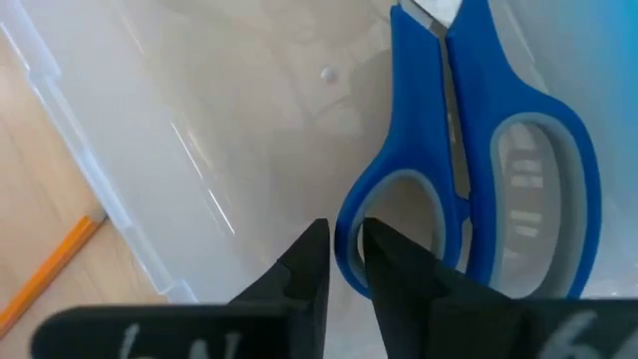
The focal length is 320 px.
Operator: Do I correct left or right to get aligned with the blue-handled scissors at (473, 169)?
Robot: Right
Operator: If I want the jaws centered on the blue-handled scissors at (473, 169) vertically in the wrist view, how far up or down do I go? Use cm. Round it.
Robot: 3cm up
